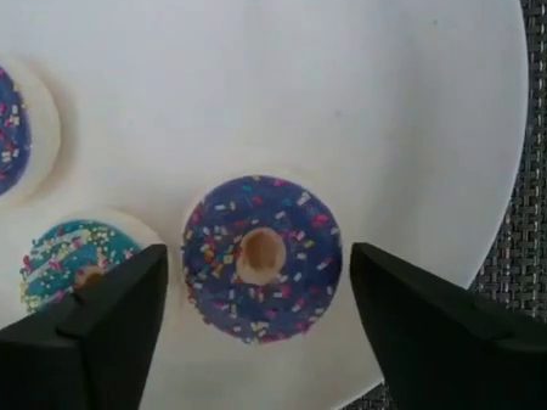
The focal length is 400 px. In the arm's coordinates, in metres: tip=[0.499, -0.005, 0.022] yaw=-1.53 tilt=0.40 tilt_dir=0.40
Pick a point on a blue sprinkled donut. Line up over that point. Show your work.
Blue sprinkled donut: at (263, 312)
Going straight down, the gripper lands at: (262, 263)
Gap right in the image ≈ -0.001 m
Gap up in the image ≈ -0.013 m
Image right, in the arm's axes = (cos(yaw), sin(yaw)) = (cos(-1.53), sin(-1.53)) = (0.041, -0.999)
Image up, in the arm's axes = (-sin(yaw), cos(yaw)) = (0.999, 0.041)
Move = gap right * image right + gap up * image up = -0.001 * (0.041, -0.999) + (-0.013) * (0.999, 0.041) = (-0.013, 0.000) m
New position = tip + move = (0.499, -0.005) + (-0.013, 0.000) = (0.486, -0.005) m
Length of the move = sqrt((-0.013)^2 + 0.000^2) = 0.013 m
Lined up to begin with (within 0.02 m)? 0.013 < 0.02, so yes
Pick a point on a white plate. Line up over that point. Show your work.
White plate: at (336, 76)
Going straight down, the gripper lands at: (262, 263)
Gap right in the image ≈ 0.021 m
Gap up in the image ≈ 0.055 m
Image right, in the arm's axes = (cos(yaw), sin(yaw)) = (cos(-1.53), sin(-1.53)) = (0.041, -0.999)
Image up, in the arm's axes = (-sin(yaw), cos(yaw)) = (0.999, 0.041)
Move = gap right * image right + gap up * image up = 0.021 * (0.041, -0.999) + 0.055 * (0.999, 0.041) = (0.056, -0.019) m
New position = tip + move = (0.499, -0.005) + (0.056, -0.019) = (0.555, -0.024) m
Length of the move = sqrt(0.056^2 + (-0.019)^2) = 0.059 m
Lined up to begin with (within 0.02 m)? 0.059 >= 0.02, so no
